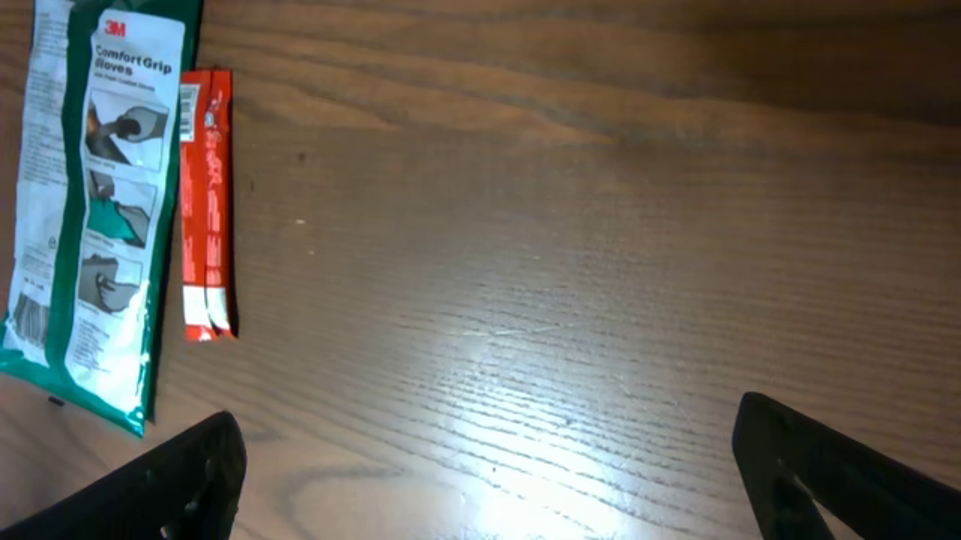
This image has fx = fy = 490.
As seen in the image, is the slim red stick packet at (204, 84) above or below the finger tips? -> The slim red stick packet at (204, 84) appears above the finger tips in the image.
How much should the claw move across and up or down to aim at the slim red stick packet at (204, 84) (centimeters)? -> That's 15.4 centimeters left and 5.2 centimeters up.
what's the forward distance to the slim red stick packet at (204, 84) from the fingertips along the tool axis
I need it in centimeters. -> 21.8 centimeters ahead.
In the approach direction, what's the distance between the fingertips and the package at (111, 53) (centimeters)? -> Close to 23.7 centimeters.
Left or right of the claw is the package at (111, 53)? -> left
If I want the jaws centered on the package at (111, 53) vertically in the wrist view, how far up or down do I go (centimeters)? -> Offset is 6.8 centimeters up.
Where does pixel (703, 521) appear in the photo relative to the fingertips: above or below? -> In the photo, pixel (703, 521) is below the fingertips.
